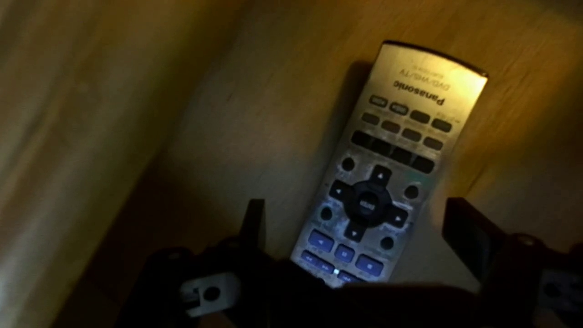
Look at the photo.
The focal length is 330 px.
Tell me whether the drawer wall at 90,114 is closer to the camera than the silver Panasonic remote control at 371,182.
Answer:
Yes
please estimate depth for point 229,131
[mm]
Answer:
Point 229,131 is at a depth of 203 mm.
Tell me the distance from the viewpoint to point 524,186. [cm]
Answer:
Point 524,186 lies at roughly 16.7 cm from the camera.
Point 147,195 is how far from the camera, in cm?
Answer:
The depth of point 147,195 is 21.6 cm.
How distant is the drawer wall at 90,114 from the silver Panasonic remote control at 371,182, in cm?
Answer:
The direct distance between the silver Panasonic remote control at 371,182 and the drawer wall at 90,114 works out to 13.1 cm.
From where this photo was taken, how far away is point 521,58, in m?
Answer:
The distance from the camera to point 521,58 is 0.169 m.
